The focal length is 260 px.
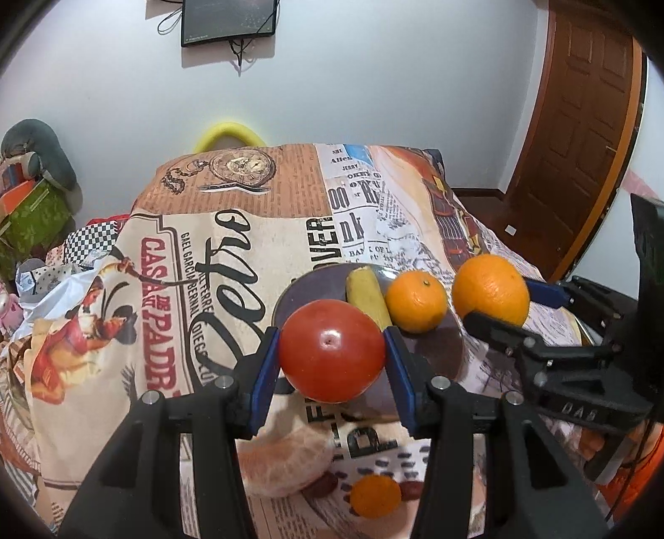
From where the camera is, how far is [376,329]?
0.366 feet

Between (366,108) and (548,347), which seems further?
(366,108)

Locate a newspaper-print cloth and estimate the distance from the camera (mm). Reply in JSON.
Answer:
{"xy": [232, 257], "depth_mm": 306}

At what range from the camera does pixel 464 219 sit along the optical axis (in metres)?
0.432

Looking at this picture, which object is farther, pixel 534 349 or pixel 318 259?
pixel 318 259

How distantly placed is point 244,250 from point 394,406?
25.3 cm

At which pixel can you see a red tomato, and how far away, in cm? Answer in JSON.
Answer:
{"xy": [332, 352], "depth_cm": 9.7}

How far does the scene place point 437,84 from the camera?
1.096 meters

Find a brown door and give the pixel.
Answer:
(585, 123)

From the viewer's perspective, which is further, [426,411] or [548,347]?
[548,347]

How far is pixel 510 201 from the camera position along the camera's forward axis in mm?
1752

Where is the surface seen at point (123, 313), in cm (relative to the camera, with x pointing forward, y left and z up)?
(21.7, 23.5, -5.1)

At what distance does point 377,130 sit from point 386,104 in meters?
0.159

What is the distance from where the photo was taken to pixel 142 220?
1.003ft

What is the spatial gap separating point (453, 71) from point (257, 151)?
4.452ft

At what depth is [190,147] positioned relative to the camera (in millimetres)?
988

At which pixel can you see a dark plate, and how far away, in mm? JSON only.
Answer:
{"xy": [438, 353], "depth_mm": 238}

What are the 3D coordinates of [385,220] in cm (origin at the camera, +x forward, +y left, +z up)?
(40.0, -8.6, 7.8)

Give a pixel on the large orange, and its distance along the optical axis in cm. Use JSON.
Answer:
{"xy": [490, 290], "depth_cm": 13.9}

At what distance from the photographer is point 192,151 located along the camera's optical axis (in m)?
1.005

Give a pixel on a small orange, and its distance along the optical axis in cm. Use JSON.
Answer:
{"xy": [416, 301], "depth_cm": 23.6}

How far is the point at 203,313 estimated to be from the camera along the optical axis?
0.807ft

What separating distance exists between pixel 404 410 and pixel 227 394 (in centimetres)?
5.7
